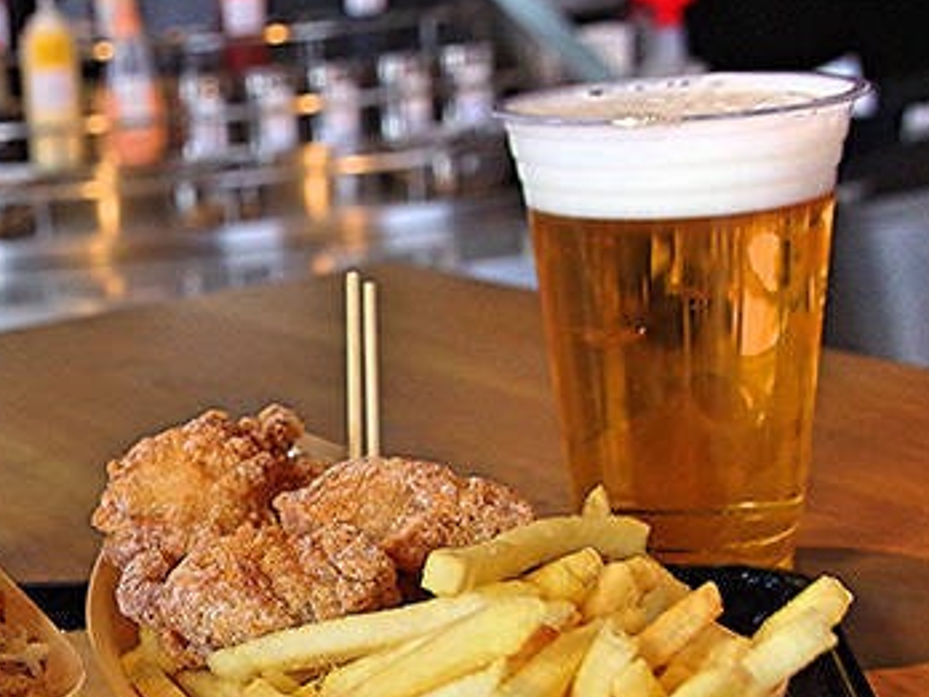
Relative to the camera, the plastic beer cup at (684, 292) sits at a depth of 880 mm.
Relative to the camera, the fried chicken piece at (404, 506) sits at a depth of 783 mm.
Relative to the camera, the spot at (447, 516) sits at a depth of 776 mm.
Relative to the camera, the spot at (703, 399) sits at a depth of 890 mm.
